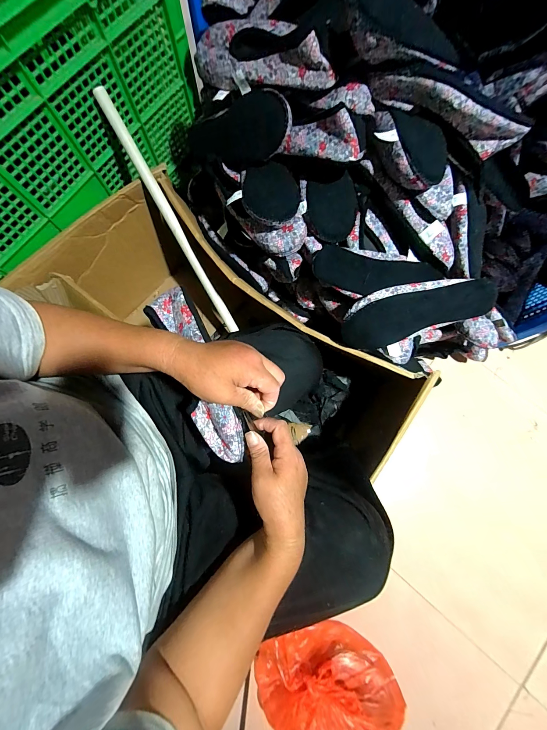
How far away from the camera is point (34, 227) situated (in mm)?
587

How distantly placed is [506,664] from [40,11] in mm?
1589

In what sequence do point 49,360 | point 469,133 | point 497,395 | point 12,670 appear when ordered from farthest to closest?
point 497,395 → point 469,133 → point 49,360 → point 12,670

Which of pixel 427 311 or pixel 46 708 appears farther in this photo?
pixel 427 311

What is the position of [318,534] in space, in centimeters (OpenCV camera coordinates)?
(5.6, 21.0, 36.1)

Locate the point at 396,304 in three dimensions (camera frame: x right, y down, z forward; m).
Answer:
(0.214, -0.105, 0.503)

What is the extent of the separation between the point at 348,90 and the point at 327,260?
245 millimetres

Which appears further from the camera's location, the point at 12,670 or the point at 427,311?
the point at 427,311

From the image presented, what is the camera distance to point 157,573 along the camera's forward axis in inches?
13.24

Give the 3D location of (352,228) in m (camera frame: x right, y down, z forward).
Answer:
(0.143, -0.247, 0.526)

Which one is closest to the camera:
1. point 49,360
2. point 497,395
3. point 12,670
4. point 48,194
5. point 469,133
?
point 12,670

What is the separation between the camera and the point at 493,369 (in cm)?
86.3

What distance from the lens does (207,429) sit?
1.208ft

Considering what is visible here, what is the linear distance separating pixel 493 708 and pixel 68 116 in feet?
5.157

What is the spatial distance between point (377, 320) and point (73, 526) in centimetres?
49.2

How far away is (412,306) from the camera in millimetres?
508

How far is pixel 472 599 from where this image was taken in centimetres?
77.5

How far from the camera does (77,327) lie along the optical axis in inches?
12.42

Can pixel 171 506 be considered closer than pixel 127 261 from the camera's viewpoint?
Yes

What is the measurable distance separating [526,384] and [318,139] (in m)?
0.884

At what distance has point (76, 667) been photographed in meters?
0.210

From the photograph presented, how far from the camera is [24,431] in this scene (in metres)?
0.227

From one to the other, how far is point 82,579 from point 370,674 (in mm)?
762
